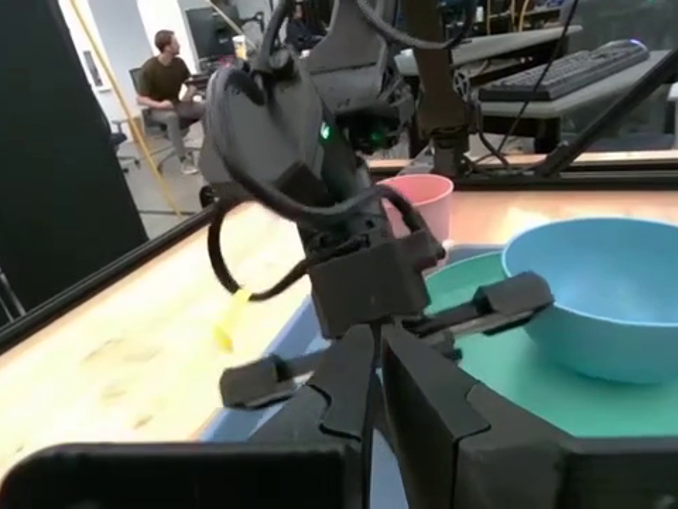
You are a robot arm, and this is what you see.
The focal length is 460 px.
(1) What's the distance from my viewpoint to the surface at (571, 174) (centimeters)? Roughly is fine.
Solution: 64 cm
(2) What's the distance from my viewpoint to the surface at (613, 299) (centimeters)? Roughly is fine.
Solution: 36 cm
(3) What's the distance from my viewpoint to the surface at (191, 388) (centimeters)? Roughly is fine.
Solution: 39 cm
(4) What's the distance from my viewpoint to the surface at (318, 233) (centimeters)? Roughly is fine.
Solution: 25 cm
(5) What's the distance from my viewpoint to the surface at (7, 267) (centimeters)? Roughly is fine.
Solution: 211 cm
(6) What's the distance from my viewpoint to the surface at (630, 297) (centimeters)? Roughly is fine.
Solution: 35 cm
